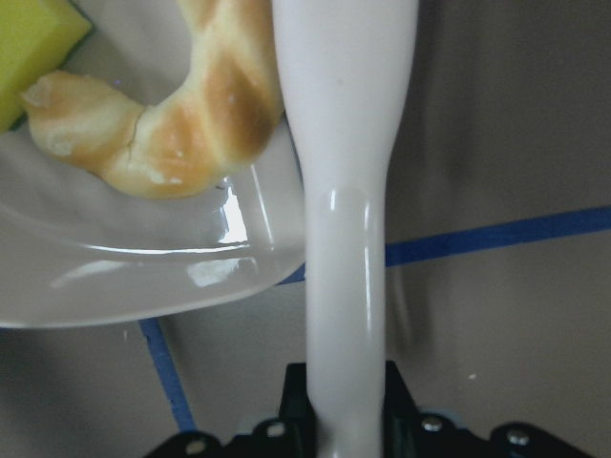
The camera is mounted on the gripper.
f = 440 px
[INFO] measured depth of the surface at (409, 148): 173 millimeters.
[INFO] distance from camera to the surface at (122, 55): 172 millimeters.
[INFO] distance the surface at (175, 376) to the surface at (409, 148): 156 millimeters.
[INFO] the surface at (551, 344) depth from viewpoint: 192 millimeters.
